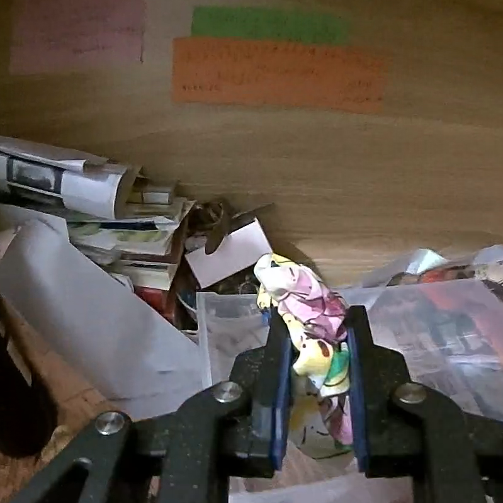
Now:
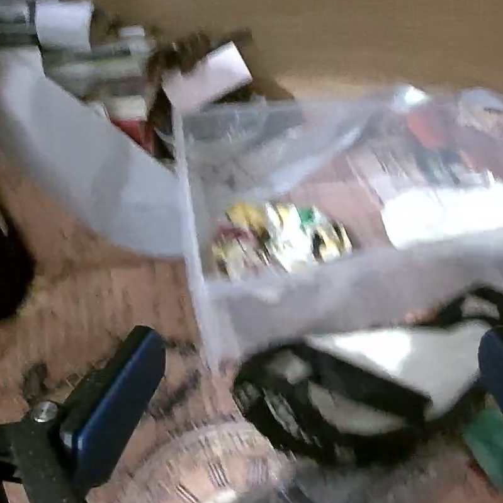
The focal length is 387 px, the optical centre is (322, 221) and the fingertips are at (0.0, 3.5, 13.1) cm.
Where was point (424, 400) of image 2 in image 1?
out of view
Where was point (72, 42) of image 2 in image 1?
[97, 212]
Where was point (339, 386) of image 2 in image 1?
out of view
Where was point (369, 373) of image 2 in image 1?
out of view
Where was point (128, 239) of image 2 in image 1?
[148, 401]
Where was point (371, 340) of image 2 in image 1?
out of view
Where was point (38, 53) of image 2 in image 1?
[63, 217]
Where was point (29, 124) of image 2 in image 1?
[54, 288]
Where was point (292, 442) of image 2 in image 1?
out of view
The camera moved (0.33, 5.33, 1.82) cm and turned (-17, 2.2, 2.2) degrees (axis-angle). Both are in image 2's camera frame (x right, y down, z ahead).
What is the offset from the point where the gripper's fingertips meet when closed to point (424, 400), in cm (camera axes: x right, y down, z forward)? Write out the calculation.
In image 1: out of view, so can't triangulate
Depth by eye ≈ 14.5 cm
Right of the camera ≈ 4.3 cm
Down from the camera ≈ 7.4 cm
From the fingertips = (right, down, depth) − fingertips = (4.3, 7.4, 14.5) − (0.0, 3.5, 13.1) = (4.3, 3.9, 1.4) cm
Between the fingers? no
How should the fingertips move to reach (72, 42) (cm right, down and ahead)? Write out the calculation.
In image 1: (97, 212)
Lens distortion: too large to triangulate
Depth by eye ≈ 20.1 cm
Right of the camera ≈ -17.0 cm
Down from the camera ≈ -12.1 cm
From the fingertips = (right, down, depth) − fingertips = (-17.0, -12.1, 20.1) − (0.0, 3.5, 13.1) = (-17.0, -15.6, 7.0) cm
Between the fingers? no
